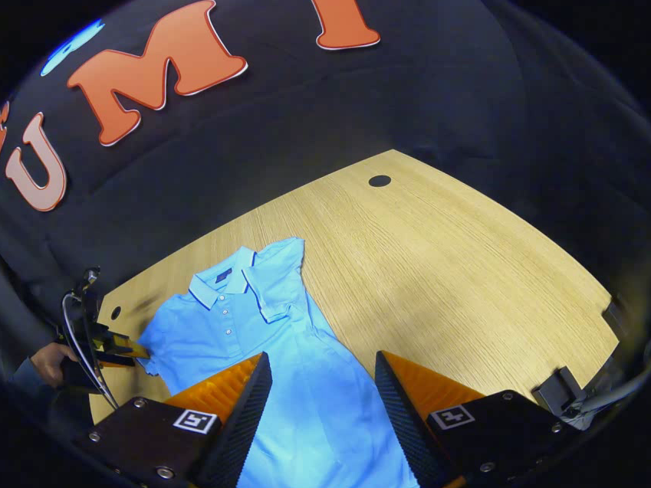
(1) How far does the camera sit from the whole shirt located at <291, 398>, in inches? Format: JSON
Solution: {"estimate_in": 9.5}
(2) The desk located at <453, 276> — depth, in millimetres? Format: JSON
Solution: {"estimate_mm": 308}
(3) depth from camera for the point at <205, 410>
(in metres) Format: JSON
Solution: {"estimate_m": 0.071}
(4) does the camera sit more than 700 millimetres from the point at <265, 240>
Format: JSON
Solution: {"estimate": false}
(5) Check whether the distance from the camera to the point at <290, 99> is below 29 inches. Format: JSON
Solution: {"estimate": true}
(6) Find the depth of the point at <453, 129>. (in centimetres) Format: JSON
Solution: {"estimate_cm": 53.4}
